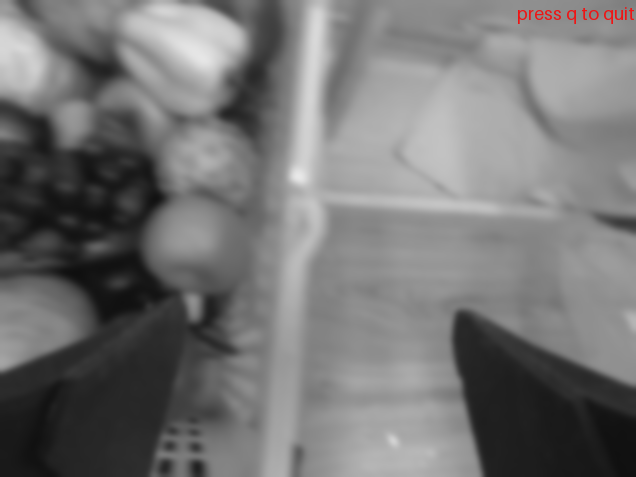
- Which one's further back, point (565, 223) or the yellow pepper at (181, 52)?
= point (565, 223)
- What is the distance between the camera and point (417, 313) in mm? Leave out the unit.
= 487
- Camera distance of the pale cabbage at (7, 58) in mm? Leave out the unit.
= 337
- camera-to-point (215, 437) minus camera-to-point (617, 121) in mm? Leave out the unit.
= -145
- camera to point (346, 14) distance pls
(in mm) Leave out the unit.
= 553
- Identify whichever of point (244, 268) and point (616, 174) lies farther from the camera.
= point (616, 174)
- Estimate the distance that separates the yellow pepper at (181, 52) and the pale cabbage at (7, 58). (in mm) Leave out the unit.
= 136
